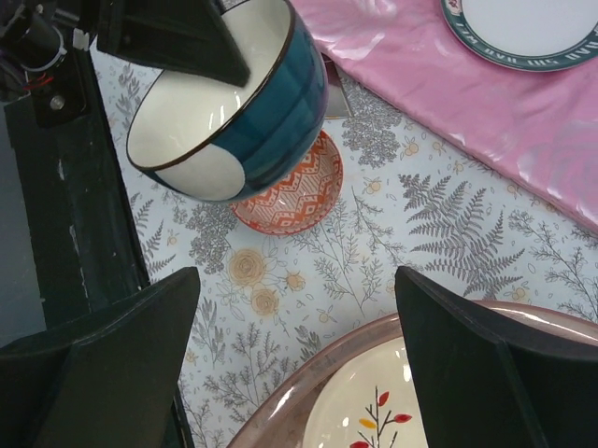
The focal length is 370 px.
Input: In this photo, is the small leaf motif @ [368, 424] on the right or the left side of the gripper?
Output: Right.
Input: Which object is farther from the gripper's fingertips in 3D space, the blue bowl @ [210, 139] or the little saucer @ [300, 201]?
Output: The little saucer.
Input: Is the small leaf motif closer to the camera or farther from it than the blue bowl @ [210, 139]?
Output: Farther.
